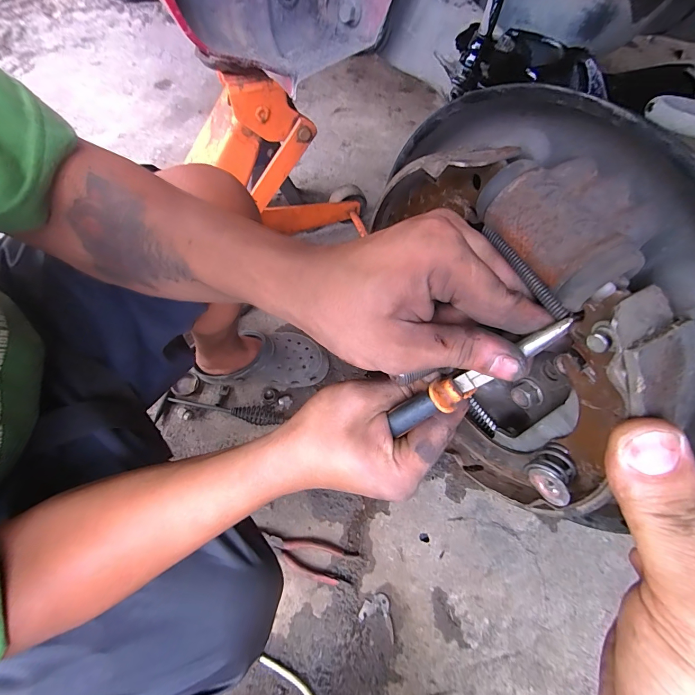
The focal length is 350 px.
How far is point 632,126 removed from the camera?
0.11 m

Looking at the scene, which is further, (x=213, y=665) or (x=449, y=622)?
(x=449, y=622)

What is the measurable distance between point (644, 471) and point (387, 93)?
60.91 inches

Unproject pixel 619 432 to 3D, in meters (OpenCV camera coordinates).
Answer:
(0.090, 0.028, 0.119)

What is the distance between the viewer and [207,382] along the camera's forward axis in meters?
0.72

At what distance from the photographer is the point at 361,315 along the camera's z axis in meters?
0.16

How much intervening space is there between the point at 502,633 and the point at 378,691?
0.662 ft

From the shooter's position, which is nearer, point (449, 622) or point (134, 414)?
point (134, 414)

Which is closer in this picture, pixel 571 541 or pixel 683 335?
pixel 683 335

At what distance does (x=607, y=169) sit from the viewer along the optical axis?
134 mm

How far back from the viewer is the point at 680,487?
11.4 centimetres

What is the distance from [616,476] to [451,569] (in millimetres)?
561

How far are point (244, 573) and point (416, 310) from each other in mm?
302

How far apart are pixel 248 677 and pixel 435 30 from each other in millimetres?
836

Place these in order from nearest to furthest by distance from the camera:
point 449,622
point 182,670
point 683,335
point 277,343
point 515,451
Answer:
1. point 683,335
2. point 515,451
3. point 182,670
4. point 449,622
5. point 277,343

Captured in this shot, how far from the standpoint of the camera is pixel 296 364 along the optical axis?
0.69m

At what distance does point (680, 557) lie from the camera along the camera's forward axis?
0.362 feet

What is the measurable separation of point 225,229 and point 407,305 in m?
0.12

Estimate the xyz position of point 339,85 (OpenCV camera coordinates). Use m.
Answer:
(-0.032, -1.010, 1.340)

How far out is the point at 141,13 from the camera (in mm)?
1593

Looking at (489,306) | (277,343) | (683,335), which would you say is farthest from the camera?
(277,343)

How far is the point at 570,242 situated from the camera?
0.407ft

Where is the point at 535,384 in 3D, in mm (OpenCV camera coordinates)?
(113, 22, 214)
